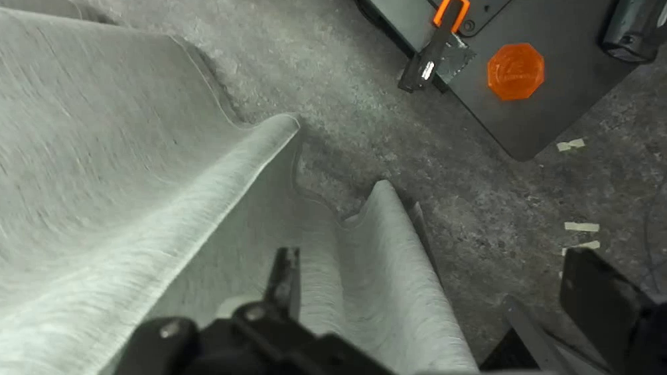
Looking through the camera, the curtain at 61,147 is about 634 millimetres away.
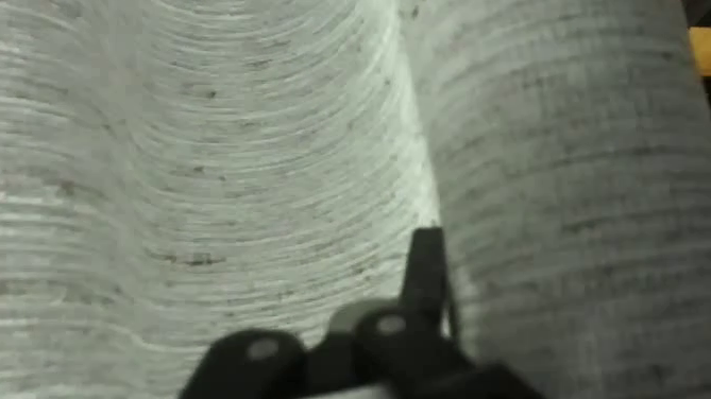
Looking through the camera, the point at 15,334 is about 165 millimetres away.
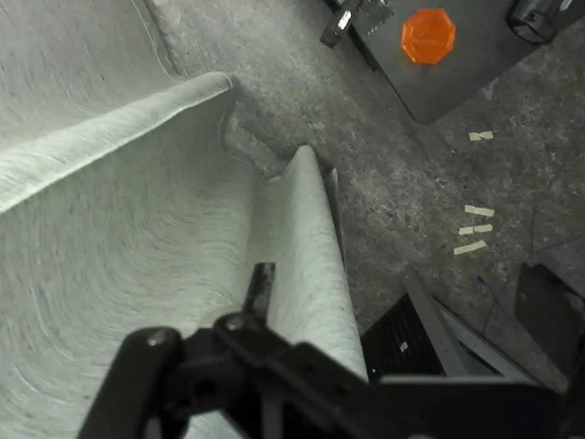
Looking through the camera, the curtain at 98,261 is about 493 millimetres away.
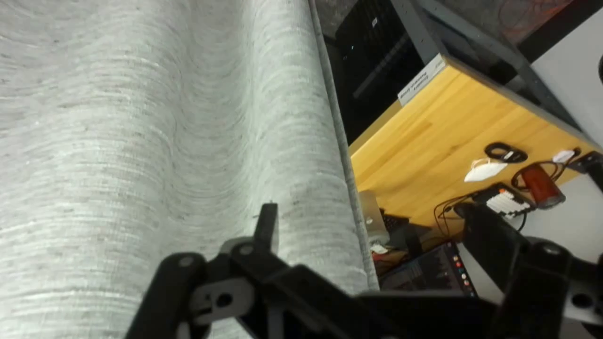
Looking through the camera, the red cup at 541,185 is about 1261 millimetres away.
